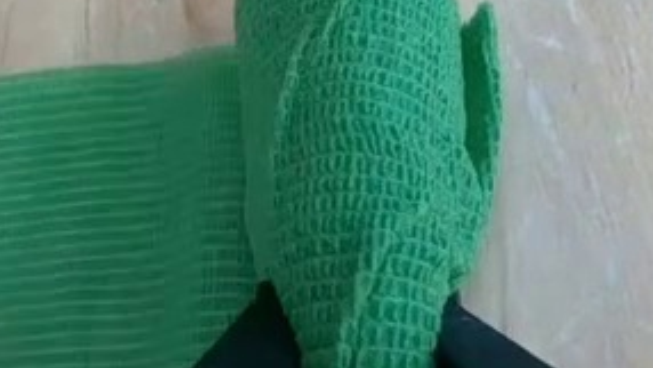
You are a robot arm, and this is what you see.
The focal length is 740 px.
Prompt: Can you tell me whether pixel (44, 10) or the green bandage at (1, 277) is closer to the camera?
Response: green bandage at (1, 277)

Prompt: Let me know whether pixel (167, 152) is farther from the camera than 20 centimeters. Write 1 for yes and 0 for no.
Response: 0

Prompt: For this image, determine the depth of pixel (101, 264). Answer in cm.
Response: 13.4

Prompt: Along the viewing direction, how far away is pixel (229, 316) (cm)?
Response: 12.5

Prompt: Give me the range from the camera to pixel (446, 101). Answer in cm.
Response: 10.9

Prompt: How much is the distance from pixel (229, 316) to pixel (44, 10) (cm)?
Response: 8.3

